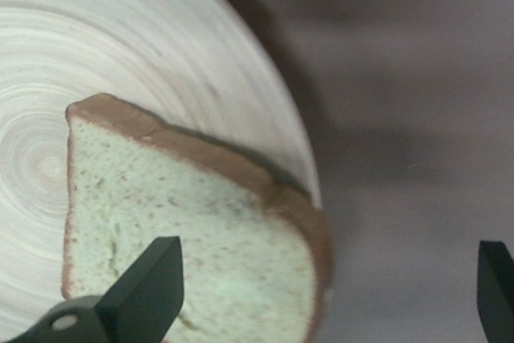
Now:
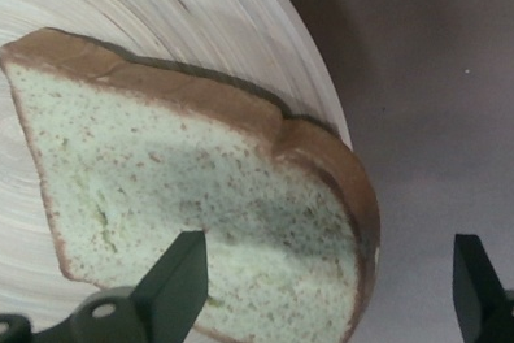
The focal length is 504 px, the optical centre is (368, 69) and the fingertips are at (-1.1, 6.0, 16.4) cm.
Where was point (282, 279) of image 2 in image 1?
[253, 308]
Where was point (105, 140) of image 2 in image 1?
[135, 184]
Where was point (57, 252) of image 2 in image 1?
[63, 274]
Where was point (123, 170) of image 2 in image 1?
[144, 209]
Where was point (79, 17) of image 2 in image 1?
[131, 89]
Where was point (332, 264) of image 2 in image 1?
[295, 297]
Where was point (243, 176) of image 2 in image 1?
[239, 222]
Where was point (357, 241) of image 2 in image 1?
[317, 279]
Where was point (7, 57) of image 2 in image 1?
[74, 112]
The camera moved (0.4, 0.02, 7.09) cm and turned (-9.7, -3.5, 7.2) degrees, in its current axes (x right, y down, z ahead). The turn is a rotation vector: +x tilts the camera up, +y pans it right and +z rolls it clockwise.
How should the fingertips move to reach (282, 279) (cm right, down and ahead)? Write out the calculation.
Match in image 1: (253, 308)
Lens distortion: small
With the camera's turn undone = (253, 308) rotated by (9.7, 3.5, -7.2) degrees = (315, 218)
Shift in y = 218 - 279 = -61 px
Pixels from centre = 218 - 69 = 149 px
Depth = (focal length × move down - pixels from centre × move ahead) / shift = (504 × 0.02 - 149 × 7.09) / (-61) = (10.08 - 1056.41) / (-61) = -1046.33 / (-61) = 17.2 cm
Right of the camera = (x - centre x) × depth / focal length = (282 - 368) × 17.2 / 504 = -2.9 cm
Down from the camera = (y - centre y) × depth / focal length = (279 - 69) × 17.2 / 504 = 7.2 cm
From the fingertips = (right, down, depth) - fingertips = (-2.9, 7.2, 17.2) - (-1.1, 6.0, 16.4) = (-1.8, 1.2, 0.8) cm
Between the fingers? maybe
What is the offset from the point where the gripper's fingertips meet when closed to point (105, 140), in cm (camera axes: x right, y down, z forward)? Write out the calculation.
Match in image 1: (135, 184)
Lens distortion: small
With the camera's turn undone = (135, 184) rotated by (9.7, 3.5, -7.2) degrees = (187, 120)
Shift in x = 187 - 105 = 82 px
Pixels from centre = 187 - 368 = -181 px
Depth = (focal length × move right - pixels from centre × move ahead) / shift = (504 × 0.4 - (-181) × 7.09) / 82 = (201.6 - (-1283.29)) / 82 = 1484.89 / 82 = 18.1 cm
Right of the camera = (x - centre x) × depth / focal length = (105 - 368) × 18.1 / 504 = -9.4 cm
Down from the camera = (y - centre y) × depth / focal length = (140 - 69) × 18.1 / 504 = 2.5 cm
From the fingertips = (right, down, depth) - fingertips = (-9.4, 2.5, 18.1) - (-1.1, 6.0, 16.4) = (-8.3, -3.5, 1.7) cm
Between the fingers? no
